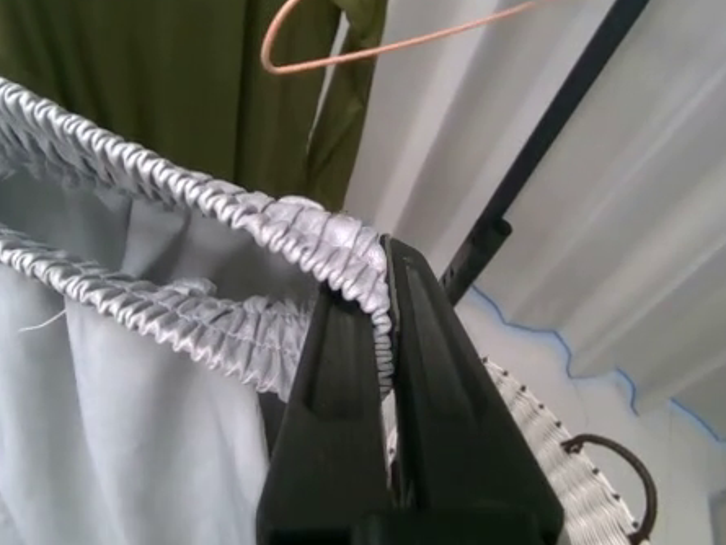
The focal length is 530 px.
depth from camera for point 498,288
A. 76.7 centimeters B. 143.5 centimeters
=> B. 143.5 centimeters
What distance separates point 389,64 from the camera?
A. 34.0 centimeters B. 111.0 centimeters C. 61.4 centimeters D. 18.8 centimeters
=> B. 111.0 centimeters
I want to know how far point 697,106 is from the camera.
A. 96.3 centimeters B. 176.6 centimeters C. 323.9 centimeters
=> A. 96.3 centimeters
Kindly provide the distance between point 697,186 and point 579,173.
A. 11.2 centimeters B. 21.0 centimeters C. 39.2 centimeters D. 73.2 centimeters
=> B. 21.0 centimeters
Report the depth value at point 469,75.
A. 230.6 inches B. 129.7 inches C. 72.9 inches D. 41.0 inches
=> D. 41.0 inches
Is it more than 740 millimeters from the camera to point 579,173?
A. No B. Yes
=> B. Yes
